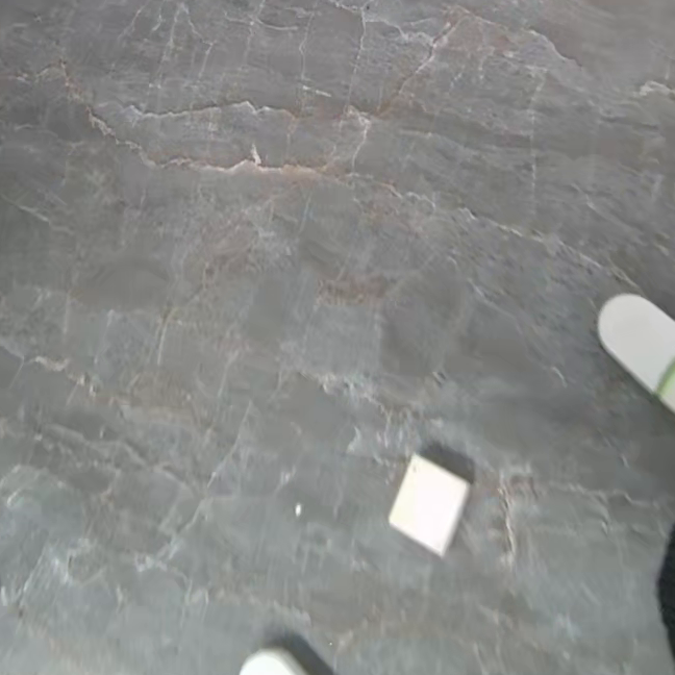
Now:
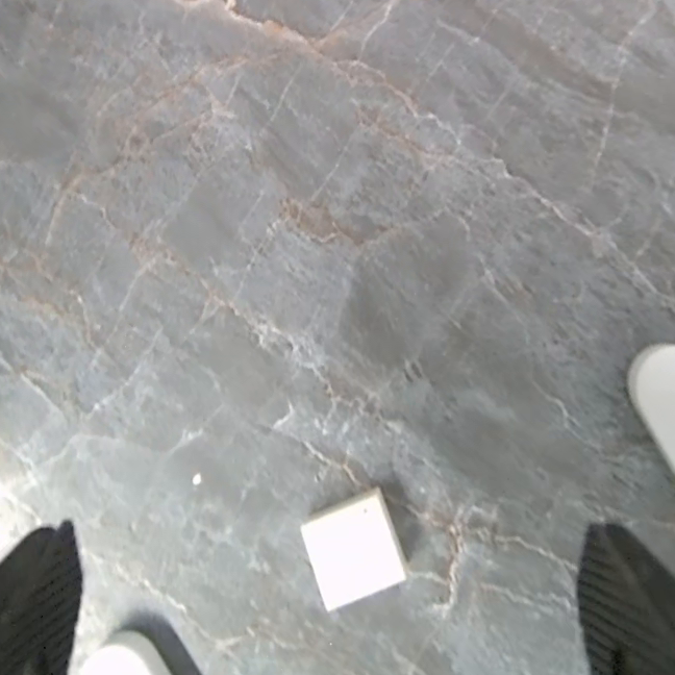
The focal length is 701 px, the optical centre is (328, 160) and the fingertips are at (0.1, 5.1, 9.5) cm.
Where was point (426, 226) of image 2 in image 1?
[425, 270]
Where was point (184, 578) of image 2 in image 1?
[304, 592]
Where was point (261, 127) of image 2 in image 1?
[295, 236]
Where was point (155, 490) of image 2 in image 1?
[268, 526]
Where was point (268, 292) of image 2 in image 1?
[322, 350]
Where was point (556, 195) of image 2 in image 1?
[511, 221]
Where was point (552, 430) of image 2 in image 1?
[555, 391]
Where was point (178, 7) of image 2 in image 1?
[223, 174]
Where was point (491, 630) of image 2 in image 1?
[550, 564]
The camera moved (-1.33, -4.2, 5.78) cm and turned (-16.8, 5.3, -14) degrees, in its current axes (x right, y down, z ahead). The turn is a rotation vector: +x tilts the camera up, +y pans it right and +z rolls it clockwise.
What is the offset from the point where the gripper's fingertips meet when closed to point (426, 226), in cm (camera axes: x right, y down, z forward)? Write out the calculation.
Match in image 1: (425, 270)
Lens distortion: small
Corrected for the turn = (425, 270) rotated by (16.8, -5.3, 14) degrees = (355, 77)
Shift in y = 77 - 226 = -149 px
Pixels from centre = 77 - 160 = -83 px
Depth = (focal length × move down - pixels from centre × move ahead) / shift = (701 × (-4.2) - (-83) × 5.78) / (-149) = (-2944.2 - (-479.74)) / (-149) = -2464.46 / (-149) = 16.5 cm
Right of the camera = (x - centre x) × depth / focal length = (426 - 328) × 16.5 / 701 = 2.3 cm
Down from the camera = (y - centre y) × depth / focal length = (226 - 160) × 16.5 / 701 = 1.6 cm
From the fingertips = (right, down, depth) - fingertips = (2.3, 1.6, 16.5) - (0.1, 5.1, 9.5) = (2.2, -3.5, 7.0) cm
Between the fingers? no
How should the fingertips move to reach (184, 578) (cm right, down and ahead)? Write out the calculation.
Match in image 1: (304, 592)
Lens distortion: small
Corrected for the turn = (304, 592) rotated by (16.8, -5.3, 14) degrees = (176, 328)
Shift in y = 328 - 578 = -250 px
Pixels from centre = 328 - 160 = 168 px
Depth = (focal length × move down - pixels from centre × move ahead) / shift = (701 × (-4.2) - 168 × 5.78) / (-250) = (-2944.2 - 971.04) / (-250) = -3915.24 / (-250) = 15.7 cm
Right of the camera ≈ -3.2 cm
Down from the camera ≈ 8.8 cm
From the fingertips = (right, down, depth) - fingertips = (-3.2, 8.8, 15.7) - (0.1, 5.1, 9.5) = (-3.3, 3.7, 6.2) cm
Between the fingers? no
